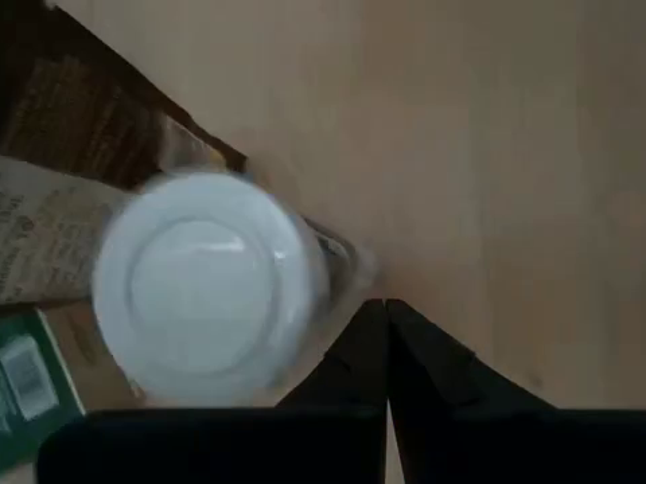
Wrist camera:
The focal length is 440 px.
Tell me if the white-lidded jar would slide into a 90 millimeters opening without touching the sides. yes
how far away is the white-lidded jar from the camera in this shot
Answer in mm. 84
